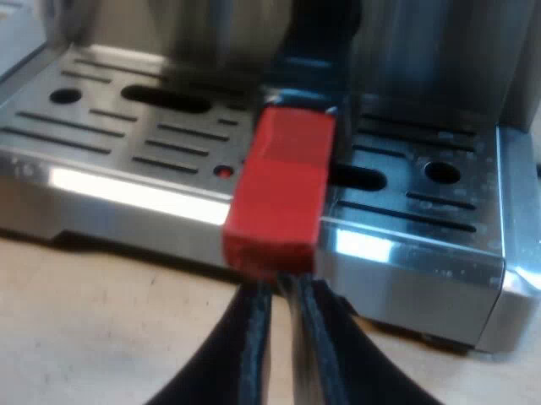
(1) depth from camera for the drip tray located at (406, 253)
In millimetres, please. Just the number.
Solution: 238
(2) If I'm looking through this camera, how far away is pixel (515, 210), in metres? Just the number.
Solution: 0.258
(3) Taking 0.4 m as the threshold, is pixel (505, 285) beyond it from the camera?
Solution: No.
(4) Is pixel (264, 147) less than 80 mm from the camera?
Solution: No.
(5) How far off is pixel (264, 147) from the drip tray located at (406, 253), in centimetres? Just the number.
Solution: 12.7
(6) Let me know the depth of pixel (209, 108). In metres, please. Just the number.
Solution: 0.317
